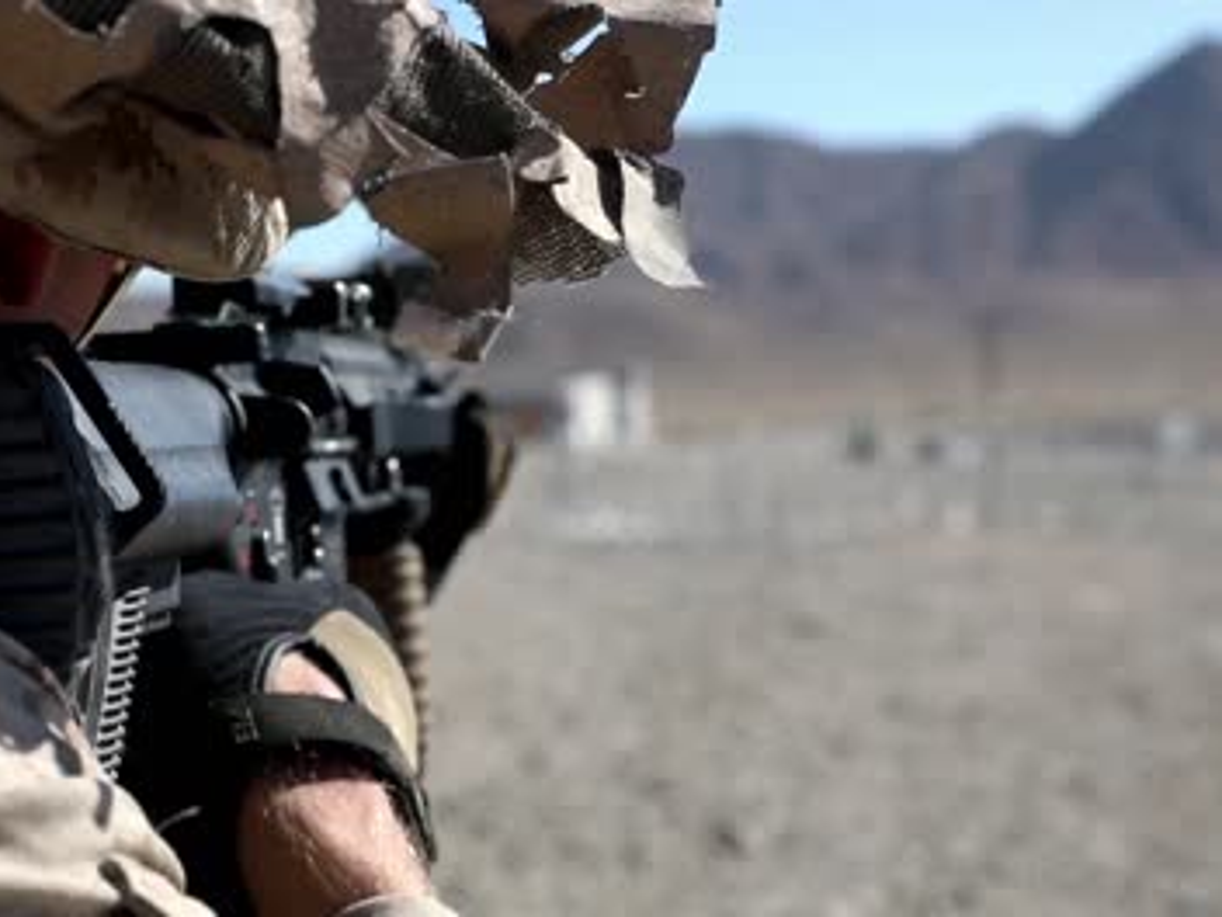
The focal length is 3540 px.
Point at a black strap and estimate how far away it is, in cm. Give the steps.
Location: (328, 734)
Opposite edges: (216, 703), (425, 793)
Size in pixels = √((425 - 216)² + (793 - 703)²) = 228 px
Physical size ≈ 8.5 cm
Distance = focal length × physical size / size in pixels = 3540 × 8.5 / 228 = 132.0 cm
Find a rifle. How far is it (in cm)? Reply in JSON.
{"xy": [161, 470], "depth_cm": 134.9}
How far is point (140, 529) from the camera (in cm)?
130.1
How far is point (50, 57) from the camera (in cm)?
116.2
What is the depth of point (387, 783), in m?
1.331
